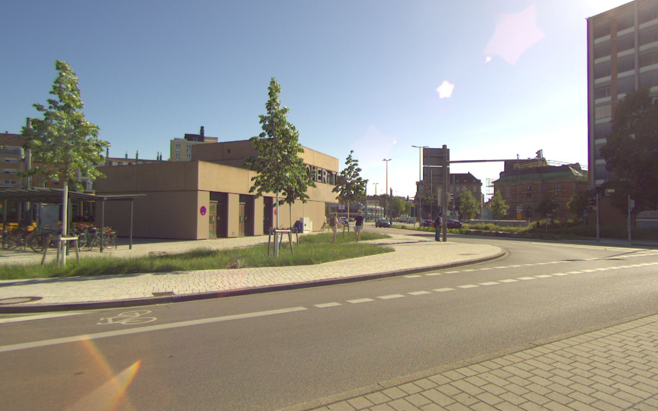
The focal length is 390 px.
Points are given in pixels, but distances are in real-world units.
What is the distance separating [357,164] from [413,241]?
7.38m

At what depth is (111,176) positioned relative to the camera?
1017 inches

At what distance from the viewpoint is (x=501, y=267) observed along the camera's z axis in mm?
10867

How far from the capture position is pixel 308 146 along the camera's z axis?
36706mm

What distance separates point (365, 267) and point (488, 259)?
5329 mm

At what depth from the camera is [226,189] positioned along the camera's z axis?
2571 centimetres

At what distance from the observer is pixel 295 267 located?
1050 cm

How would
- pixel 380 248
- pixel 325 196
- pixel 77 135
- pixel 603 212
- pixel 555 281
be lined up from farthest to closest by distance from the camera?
pixel 603 212 → pixel 325 196 → pixel 380 248 → pixel 77 135 → pixel 555 281

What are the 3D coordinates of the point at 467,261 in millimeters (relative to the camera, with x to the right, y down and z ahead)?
(4301, 1694, 12327)

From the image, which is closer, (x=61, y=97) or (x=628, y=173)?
(x=61, y=97)

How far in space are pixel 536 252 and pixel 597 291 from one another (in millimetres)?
9098

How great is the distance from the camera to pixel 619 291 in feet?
24.2

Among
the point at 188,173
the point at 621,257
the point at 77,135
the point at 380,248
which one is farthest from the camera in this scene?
the point at 188,173

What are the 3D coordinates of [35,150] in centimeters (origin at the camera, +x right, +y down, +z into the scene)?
(-774, -138, 1020)

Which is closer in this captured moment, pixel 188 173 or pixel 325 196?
pixel 188 173

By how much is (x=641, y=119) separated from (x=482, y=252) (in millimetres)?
41852

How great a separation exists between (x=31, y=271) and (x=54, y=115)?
4.05 metres

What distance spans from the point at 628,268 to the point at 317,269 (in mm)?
8462

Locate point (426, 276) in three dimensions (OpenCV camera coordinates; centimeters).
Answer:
(231, 162, 942)

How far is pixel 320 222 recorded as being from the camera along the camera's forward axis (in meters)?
39.1

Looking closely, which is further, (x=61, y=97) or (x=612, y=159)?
(x=612, y=159)

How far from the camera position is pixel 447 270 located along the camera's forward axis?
10.6m

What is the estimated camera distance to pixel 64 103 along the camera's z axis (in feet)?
36.7
